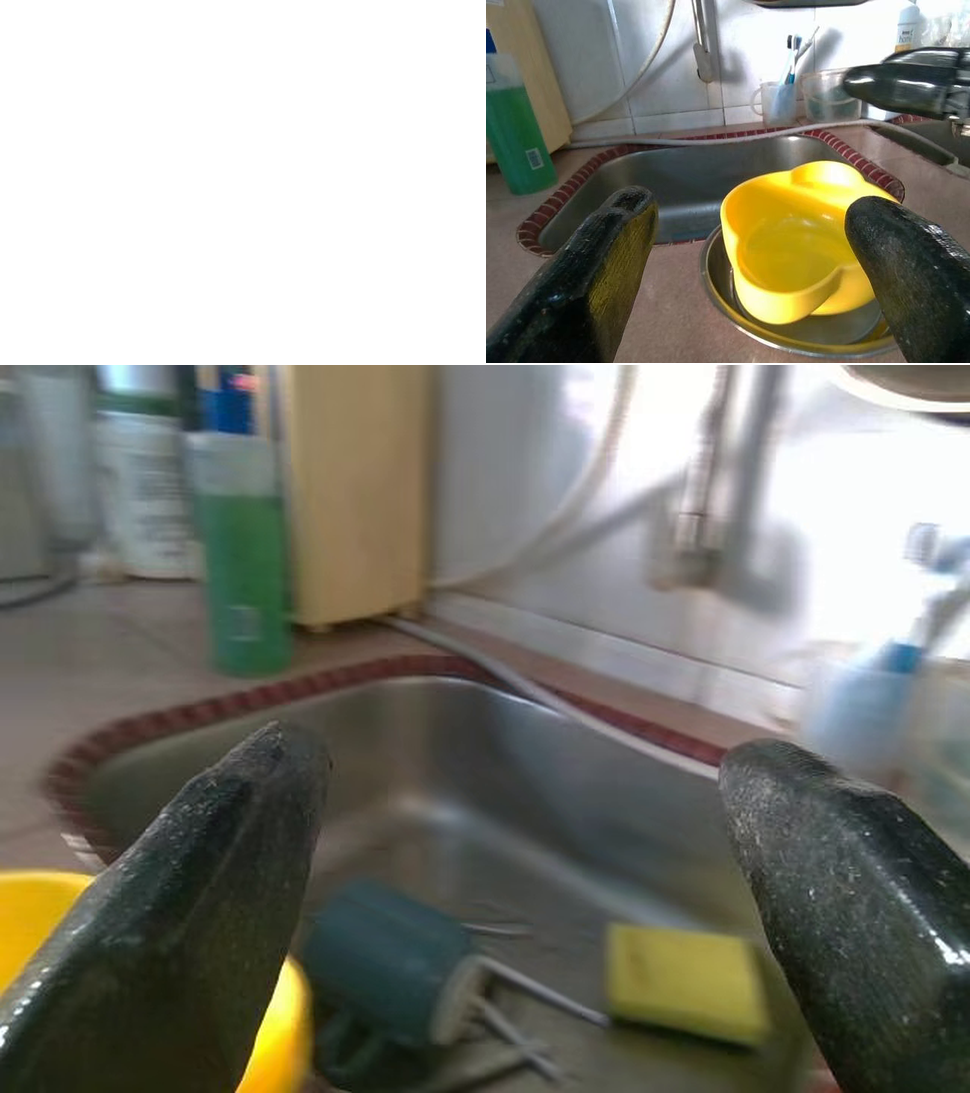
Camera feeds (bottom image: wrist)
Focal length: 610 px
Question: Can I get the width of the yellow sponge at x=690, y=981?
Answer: 6.9 centimetres

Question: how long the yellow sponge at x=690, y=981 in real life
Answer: 9.9 centimetres

